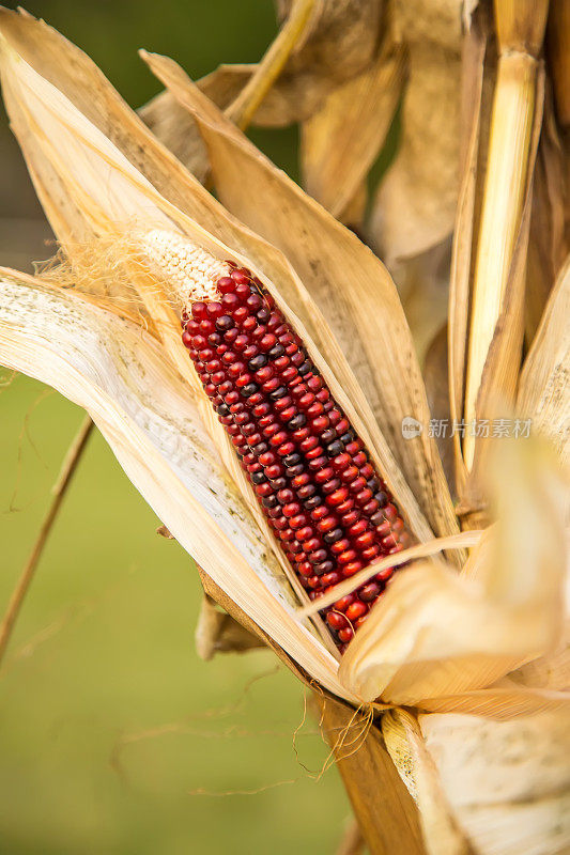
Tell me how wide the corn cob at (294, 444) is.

3.6 cm or so.

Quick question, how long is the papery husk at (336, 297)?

close to 18.9 cm

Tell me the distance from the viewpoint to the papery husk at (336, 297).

The camera is 29.5 cm from the papery husk at (336, 297).

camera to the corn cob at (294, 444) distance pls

Depth: 27.1 cm.

